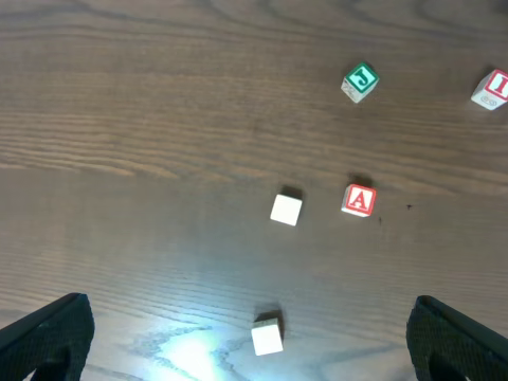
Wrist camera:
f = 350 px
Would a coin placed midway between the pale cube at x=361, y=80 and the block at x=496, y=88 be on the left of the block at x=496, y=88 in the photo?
yes
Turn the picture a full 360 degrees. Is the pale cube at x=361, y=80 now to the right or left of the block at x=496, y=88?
left
